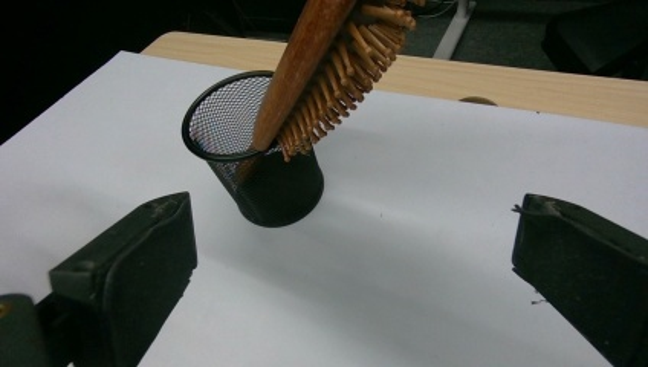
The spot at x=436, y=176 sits 11.3 inches from the camera.
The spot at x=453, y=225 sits 10.2 inches from the camera.
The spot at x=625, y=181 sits 10.0 inches from the camera.
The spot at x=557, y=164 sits 10.8 inches from the camera.
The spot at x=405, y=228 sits 10.4 inches from the camera.
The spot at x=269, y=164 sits 8.9 inches from the camera.
